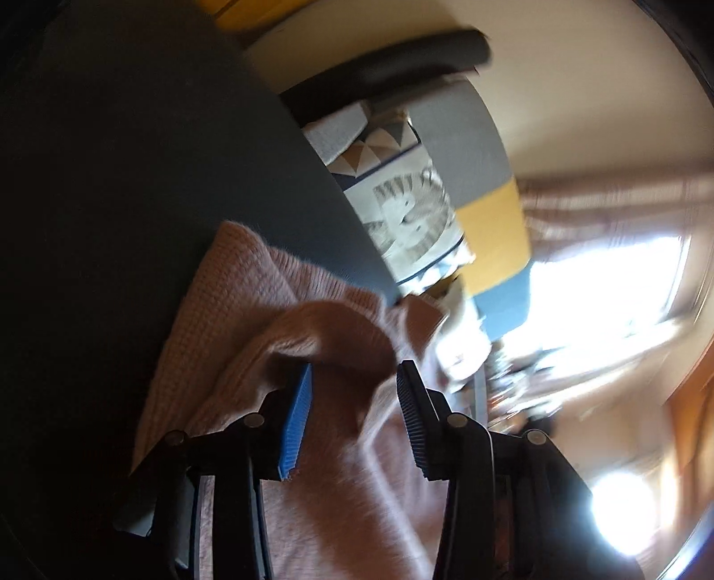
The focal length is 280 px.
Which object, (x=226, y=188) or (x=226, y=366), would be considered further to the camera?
(x=226, y=188)

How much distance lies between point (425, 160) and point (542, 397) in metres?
1.918

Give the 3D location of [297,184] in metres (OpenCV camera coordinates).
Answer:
(-0.043, -0.092, 0.207)

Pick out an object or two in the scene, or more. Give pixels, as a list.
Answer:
- bright window (603,286)

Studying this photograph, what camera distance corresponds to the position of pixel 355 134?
435mm

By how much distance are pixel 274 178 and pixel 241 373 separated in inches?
5.60

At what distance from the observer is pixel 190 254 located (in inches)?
4.34

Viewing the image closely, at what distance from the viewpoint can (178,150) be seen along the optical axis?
0.363ft

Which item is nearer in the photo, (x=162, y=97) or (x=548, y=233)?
(x=162, y=97)

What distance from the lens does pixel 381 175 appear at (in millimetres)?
600

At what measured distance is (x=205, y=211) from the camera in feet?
0.403

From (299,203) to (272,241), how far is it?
5.5cm

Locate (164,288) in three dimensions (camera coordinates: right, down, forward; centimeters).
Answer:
(-7.7, -0.4, 9.5)

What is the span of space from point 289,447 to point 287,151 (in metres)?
0.219

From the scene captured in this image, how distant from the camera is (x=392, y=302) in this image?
0.321 meters

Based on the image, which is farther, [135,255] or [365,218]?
[365,218]

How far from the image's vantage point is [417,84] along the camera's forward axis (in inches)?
23.85

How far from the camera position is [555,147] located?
74.0 centimetres
